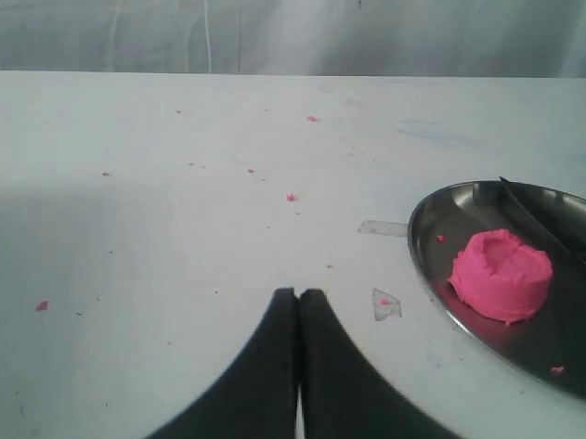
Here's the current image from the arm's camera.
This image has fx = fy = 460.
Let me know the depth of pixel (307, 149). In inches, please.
About 20.7 inches.
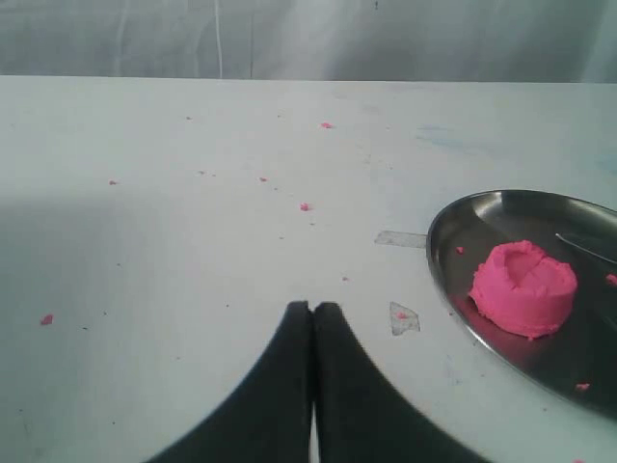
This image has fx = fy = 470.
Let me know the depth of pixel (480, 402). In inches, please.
About 11.5 inches.
